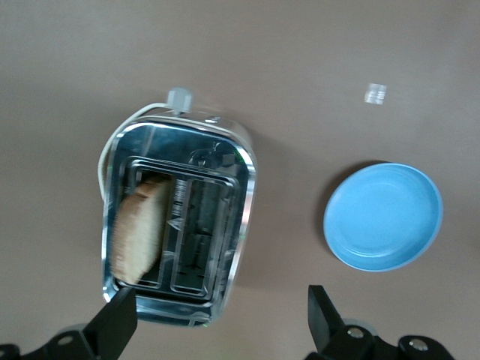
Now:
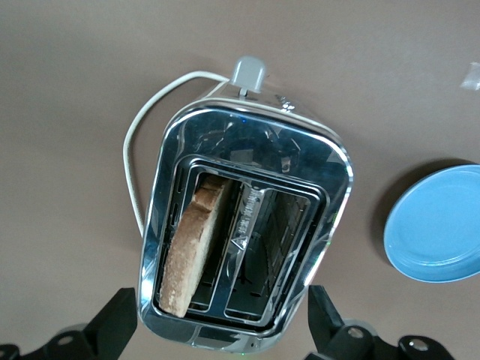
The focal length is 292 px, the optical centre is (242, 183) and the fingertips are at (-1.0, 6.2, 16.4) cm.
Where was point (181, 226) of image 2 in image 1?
[122, 206]
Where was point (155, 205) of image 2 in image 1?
[109, 197]
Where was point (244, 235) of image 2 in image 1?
[179, 218]
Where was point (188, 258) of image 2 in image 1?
[128, 229]
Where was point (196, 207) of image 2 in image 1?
[137, 194]
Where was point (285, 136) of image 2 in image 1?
[200, 139]
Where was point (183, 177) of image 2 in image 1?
[128, 174]
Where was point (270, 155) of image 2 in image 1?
[190, 154]
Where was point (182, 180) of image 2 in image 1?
[127, 176]
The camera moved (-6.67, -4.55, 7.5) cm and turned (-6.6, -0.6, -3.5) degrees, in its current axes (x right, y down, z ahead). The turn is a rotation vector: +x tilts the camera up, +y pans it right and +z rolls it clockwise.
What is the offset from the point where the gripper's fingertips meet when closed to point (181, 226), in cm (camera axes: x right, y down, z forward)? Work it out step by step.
In image 1: (122, 206)
Lens distortion: small
Corrected for the turn = (122, 206) rotated by (6.6, 0.6, 3.5) degrees = (126, 165)
Parallax in y = 165 - 226 = -61 px
Pixels from centre = 165 - 183 = -18 px
Depth = (focal length * move down - pixels from centre * move ahead) / parallax = (292 * (-4.55) - (-18) * 7.5) / (-61) = (-1328.6 - (-135)) / (-61) = -1193.6 / (-61) = 19.6 cm
Right of the camera = (x - centre x) * depth / focal length = (181 - 242) * 19.6 / 292 = -4.1 cm
Down from the camera = (y - centre y) * depth / focal length = (226 - 183) * 19.6 / 292 = 2.9 cm
Offset = (right, down, depth) - fingertips = (-4.1, 2.9, 19.6) - (-1.0, 6.2, 16.4) = (-3.1, -3.3, 3.2) cm
If I closed now, would that point be between the fingertips? no
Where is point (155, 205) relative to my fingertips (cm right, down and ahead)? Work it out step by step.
In image 1: (109, 197)
Lens distortion: small
Corrected for the turn = (109, 197) rotated by (6.6, 0.6, 3.5) degrees = (113, 155)
Parallax in y = 155 - 205 = -50 px
Pixels from centre = 155 - 183 = -28 px
Depth = (focal length * move down - pixels from centre * move ahead) / parallax = (292 * (-4.55) - (-28) * 7.5) / (-50) = (-1328.6 - (-210)) / (-50) = -1118.6 / (-50) = 22.4 cm
Right of the camera = (x - centre x) * depth / focal length = (155 - 242) * 22.4 / 292 = -6.7 cm
Down from the camera = (y - centre y) * depth / focal length = (205 - 183) * 22.4 / 292 = 1.7 cm
Offset = (right, down, depth) - fingertips = (-6.7, 1.7, 22.4) - (-1.0, 6.2, 16.4) = (-5.7, -4.5, 6.0) cm
If I closed now, would that point be between the fingertips? no
